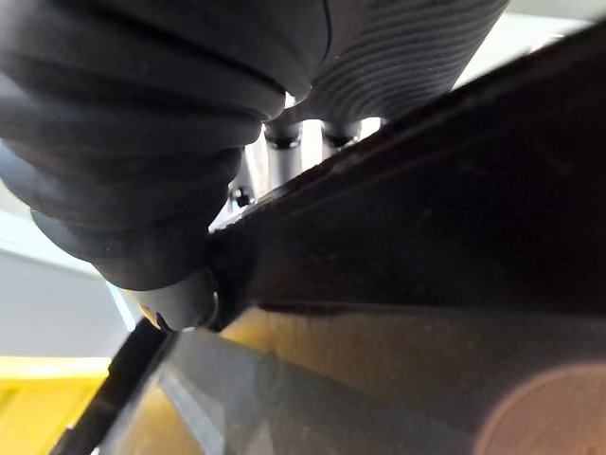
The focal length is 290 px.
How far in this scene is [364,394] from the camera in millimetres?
62

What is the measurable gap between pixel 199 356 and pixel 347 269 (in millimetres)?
77

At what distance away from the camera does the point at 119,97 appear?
0.123ft

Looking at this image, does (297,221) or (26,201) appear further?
(297,221)

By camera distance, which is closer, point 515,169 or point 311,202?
point 515,169

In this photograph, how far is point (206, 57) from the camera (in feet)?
0.132

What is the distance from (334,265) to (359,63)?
47 mm

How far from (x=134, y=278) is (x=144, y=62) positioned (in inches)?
1.70

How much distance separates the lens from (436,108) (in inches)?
1.98

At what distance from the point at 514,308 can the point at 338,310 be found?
3.5 cm

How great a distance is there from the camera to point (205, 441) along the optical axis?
0.297 feet

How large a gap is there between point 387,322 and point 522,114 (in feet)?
0.144

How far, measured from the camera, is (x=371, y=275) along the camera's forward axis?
0.204 ft

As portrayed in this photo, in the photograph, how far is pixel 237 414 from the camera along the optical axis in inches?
3.46

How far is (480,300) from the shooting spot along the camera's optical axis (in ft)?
0.165

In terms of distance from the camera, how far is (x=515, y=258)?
47 millimetres

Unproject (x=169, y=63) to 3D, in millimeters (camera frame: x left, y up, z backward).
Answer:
(17, 23, -38)

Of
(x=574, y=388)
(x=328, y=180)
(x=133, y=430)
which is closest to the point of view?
(x=574, y=388)

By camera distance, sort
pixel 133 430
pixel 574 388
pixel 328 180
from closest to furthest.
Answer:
pixel 574 388 → pixel 328 180 → pixel 133 430

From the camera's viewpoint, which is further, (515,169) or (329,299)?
(329,299)

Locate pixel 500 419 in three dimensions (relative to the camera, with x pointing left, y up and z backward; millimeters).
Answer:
(-33, -29, -45)

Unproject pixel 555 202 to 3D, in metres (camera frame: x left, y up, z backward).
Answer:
(-0.039, 0.006, -0.043)

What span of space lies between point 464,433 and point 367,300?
0.028 meters
